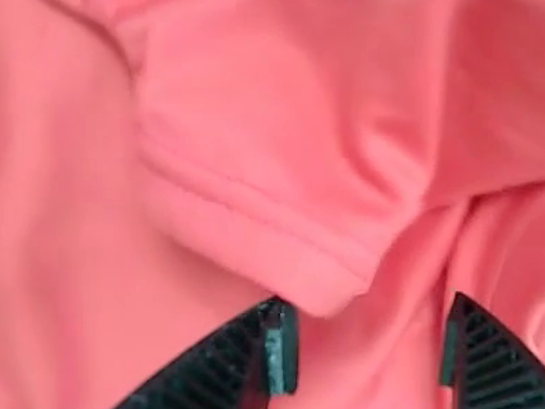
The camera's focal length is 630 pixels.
**Which is closer: the spot at [33, 119], the spot at [167, 405]?**
the spot at [167, 405]

**Determine whether the spot at [93, 72] is positioned at a distance of less than 20 centimetres from the camera.**
yes

**Now find how far the spot at [463, 228] is from the spot at [33, 119]. No need to be exact. Spell it out.**
eleven centimetres

**Calculate the distance from the spot at [17, 64] to the spot at [143, 32]. No need to be exact. Spell it out.**
three centimetres

**Where along the depth axis is the spot at [463, 228], counting from the camera? No need to be exact. Spell it out.**
seventeen centimetres

**Estimate the true distance between the spot at [167, 405] and the spot at [52, 88]. No need to be exact. Spell it out.**
ten centimetres

